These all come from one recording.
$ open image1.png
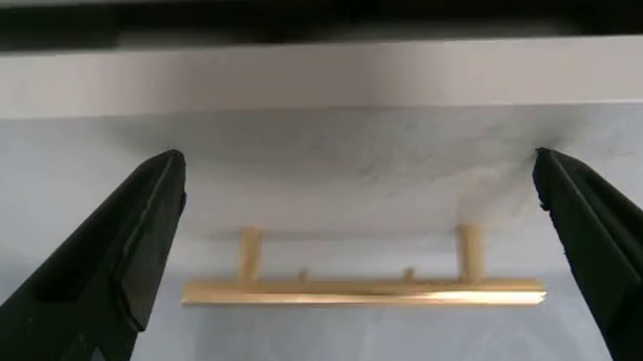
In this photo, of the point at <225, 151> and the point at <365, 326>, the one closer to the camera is the point at <225, 151>.
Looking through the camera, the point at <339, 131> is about 13.3 cm away.
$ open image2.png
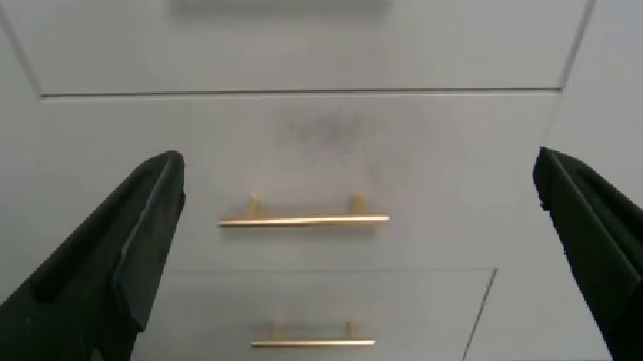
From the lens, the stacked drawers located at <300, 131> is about 37.0 cm away.
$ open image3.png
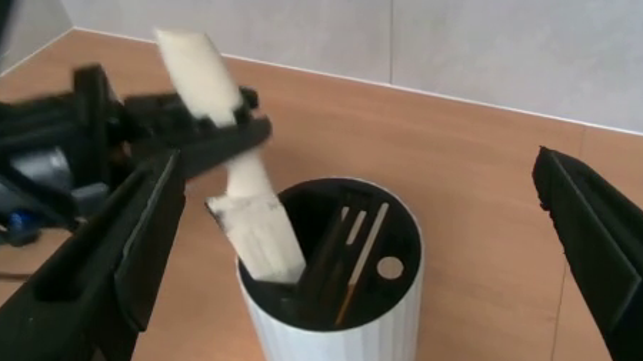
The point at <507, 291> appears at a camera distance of 55.0 cm.
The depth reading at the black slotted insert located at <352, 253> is 36.5 cm.
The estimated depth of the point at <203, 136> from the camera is 29.6 cm.
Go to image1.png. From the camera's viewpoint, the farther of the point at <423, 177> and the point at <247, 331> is the point at <247, 331>.
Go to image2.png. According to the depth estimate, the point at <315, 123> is 36.4 cm from the camera.
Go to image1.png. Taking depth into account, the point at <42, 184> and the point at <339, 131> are 11.5 cm apart.
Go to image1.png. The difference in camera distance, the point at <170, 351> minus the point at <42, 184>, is 48.2 cm.
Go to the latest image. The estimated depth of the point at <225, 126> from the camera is 30.8 cm.
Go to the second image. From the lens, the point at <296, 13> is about 30.2 cm away.
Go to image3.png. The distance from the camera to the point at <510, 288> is 55.2 cm.
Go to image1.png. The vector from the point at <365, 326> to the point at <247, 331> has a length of 16.2 cm.
